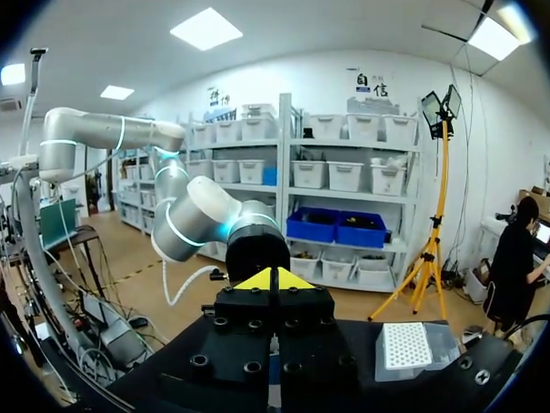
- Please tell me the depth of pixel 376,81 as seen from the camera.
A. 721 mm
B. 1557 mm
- B
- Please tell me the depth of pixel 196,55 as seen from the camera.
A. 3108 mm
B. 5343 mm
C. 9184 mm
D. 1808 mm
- D
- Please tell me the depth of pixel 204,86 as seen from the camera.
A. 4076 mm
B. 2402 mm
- B
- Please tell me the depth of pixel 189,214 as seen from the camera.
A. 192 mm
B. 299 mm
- B
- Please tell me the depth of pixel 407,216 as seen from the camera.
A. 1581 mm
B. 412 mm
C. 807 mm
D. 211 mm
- A
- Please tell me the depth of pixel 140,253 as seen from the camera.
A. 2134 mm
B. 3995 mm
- A
